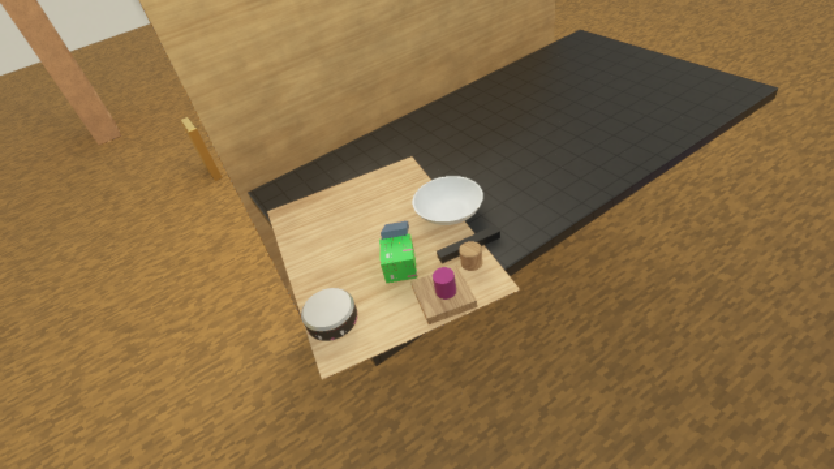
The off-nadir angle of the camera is 48 deg.
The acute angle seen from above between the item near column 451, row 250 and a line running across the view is 24 deg.
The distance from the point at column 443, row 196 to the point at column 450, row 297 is 267 mm.
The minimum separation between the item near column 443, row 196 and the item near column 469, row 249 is 61 mm.
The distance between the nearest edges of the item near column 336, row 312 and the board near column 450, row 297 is 97 mm.
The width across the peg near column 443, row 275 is 34 mm.
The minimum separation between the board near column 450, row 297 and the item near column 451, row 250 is 28 mm.
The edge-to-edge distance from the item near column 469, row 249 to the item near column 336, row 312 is 188 mm.
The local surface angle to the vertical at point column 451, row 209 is 90 deg.
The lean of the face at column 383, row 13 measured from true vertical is 0 deg.
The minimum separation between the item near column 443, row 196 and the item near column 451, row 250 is 35 mm.
